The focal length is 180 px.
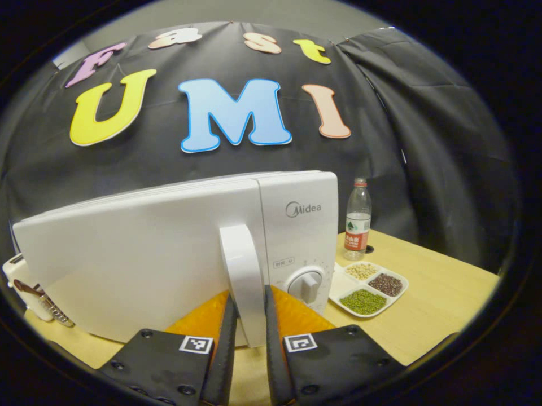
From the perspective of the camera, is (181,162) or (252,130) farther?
(252,130)

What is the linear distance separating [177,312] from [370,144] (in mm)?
936

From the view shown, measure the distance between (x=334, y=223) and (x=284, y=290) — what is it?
8.7cm

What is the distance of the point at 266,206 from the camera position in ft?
0.444

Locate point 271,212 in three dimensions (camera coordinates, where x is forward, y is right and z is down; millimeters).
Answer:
(138, 0, 9)

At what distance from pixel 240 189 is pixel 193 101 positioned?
542 millimetres

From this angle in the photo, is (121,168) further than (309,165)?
No

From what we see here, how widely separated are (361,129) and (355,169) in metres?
0.244

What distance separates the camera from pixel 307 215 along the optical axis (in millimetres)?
150

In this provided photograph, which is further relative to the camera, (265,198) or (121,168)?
(121,168)

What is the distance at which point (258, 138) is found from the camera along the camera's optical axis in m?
0.554

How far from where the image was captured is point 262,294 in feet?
0.352

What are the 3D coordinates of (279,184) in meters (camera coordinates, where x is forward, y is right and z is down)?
(0.136, 0.007, -0.016)

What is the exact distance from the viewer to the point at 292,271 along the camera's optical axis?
15.7 cm

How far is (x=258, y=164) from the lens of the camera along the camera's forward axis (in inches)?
22.16

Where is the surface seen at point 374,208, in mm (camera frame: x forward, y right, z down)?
(730, 476, 25)

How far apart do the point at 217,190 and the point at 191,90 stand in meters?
0.576

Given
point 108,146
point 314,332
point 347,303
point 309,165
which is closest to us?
point 314,332

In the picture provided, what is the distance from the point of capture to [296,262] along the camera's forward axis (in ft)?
0.513

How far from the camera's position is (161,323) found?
0.119 meters

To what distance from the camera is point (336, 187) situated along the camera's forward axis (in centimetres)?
15.9

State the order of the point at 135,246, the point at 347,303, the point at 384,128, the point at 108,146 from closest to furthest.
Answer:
the point at 135,246 → the point at 347,303 → the point at 108,146 → the point at 384,128

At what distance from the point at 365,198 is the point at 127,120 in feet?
2.357
